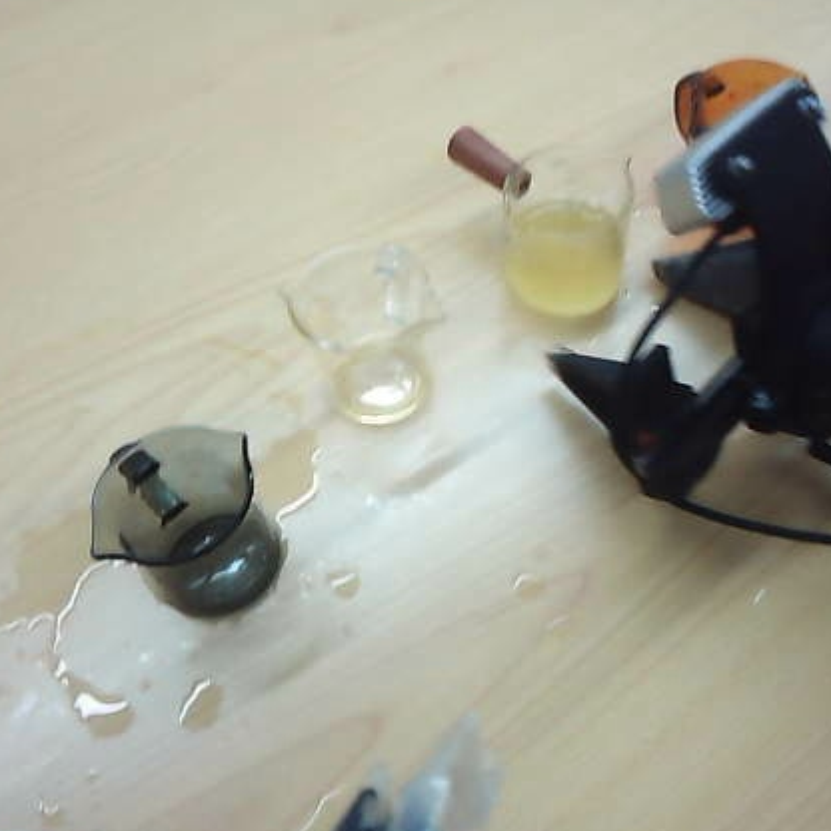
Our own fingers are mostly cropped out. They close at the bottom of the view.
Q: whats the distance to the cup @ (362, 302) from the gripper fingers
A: It measures 38.4 cm.
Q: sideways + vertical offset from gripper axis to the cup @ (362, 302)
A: Move the gripper 5.1 cm to the left and 7.1 cm down.
